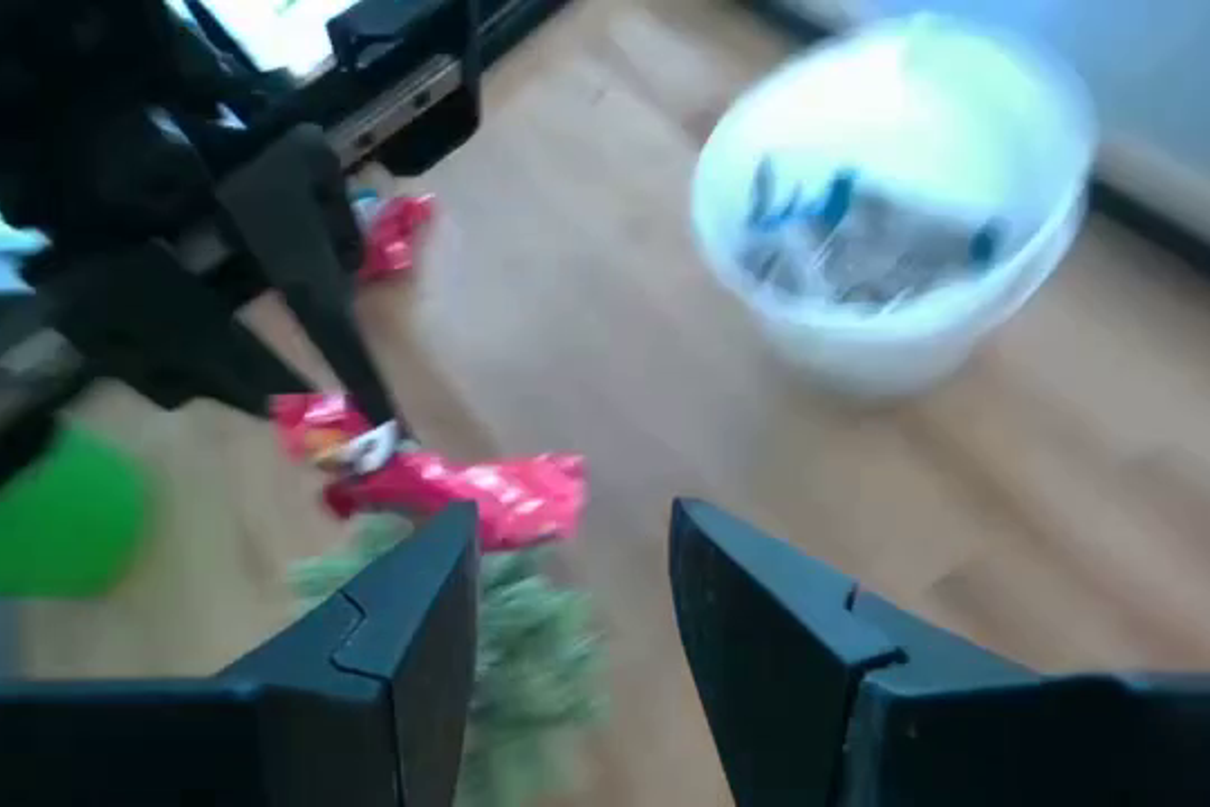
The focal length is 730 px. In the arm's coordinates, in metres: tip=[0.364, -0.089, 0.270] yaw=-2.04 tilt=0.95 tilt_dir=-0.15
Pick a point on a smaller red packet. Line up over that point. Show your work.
Smaller red packet: at (534, 525)
Going straight down, the gripper lands at: (791, 720)
Error right in the image: about -0.019 m
Error up in the image: about 0.012 m
Image right, in the arm's axes = (cos(yaw), sin(yaw)) = (cos(-2.04), sin(-2.04)) = (-0.452, -0.892)
Image up, in the arm's axes = (-sin(yaw), cos(yaw)) = (0.892, -0.452)
Move = error right * image right + error up * image up = -0.019 * (-0.452, -0.892) + 0.012 * (0.892, -0.452) = (0.019, 0.012) m
Goal = tip + move = (0.364, -0.089) + (0.019, 0.012) = (0.383, -0.077) m
Length of the move = sqrt(0.019^2 + 0.012^2) = 0.022 m
Lined up to begin with (within 0.02 m)? 0.022 >= 0.02, so no
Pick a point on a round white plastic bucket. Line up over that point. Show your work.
Round white plastic bucket: at (922, 101)
Going straight down, the gripper lands at: (791, 720)
Error right in the image: about 0.114 m
Error up in the image: about 0.251 m
Image right, in the arm's axes = (cos(yaw), sin(yaw)) = (cos(-2.04), sin(-2.04)) = (-0.452, -0.892)
Image up, in the arm's axes = (-sin(yaw), cos(yaw)) = (0.892, -0.452)
Move = error right * image right + error up * image up = 0.114 * (-0.452, -0.892) + 0.251 * (0.892, -0.452) = (0.172, -0.215) m
Goal = tip + move = (0.364, -0.089) + (0.172, -0.215) = (0.536, -0.304) m
Length of the move = sqrt(0.172^2 + (-0.215)^2) = 0.275 m
Lined up to begin with (within 0.02 m)? 0.275 >= 0.02, so no
